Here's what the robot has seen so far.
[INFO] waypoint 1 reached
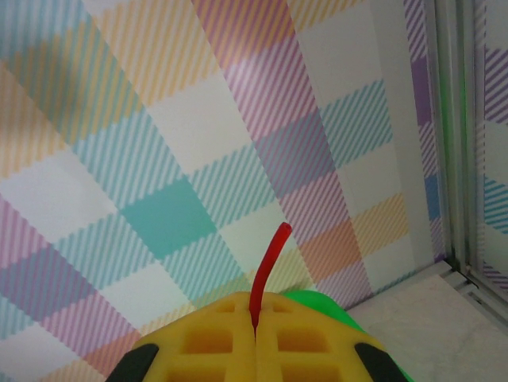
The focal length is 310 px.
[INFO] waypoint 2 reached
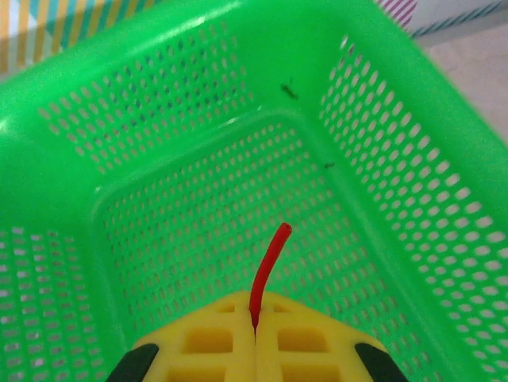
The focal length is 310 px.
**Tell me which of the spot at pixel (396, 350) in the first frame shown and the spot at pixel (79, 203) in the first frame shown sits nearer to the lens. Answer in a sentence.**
For the spot at pixel (396, 350) in the first frame shown versus the spot at pixel (79, 203) in the first frame shown, closer to the camera is the spot at pixel (79, 203) in the first frame shown.

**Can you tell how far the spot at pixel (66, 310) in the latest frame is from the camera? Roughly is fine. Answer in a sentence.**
From the lens, the spot at pixel (66, 310) in the latest frame is about 19 cm away.

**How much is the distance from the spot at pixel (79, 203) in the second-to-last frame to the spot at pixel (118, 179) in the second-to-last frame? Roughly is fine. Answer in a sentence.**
The direct distance between the spot at pixel (79, 203) in the second-to-last frame and the spot at pixel (118, 179) in the second-to-last frame works out to 5 cm.

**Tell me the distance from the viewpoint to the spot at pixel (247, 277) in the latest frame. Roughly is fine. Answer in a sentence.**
The depth of the spot at pixel (247, 277) in the latest frame is 22 cm.

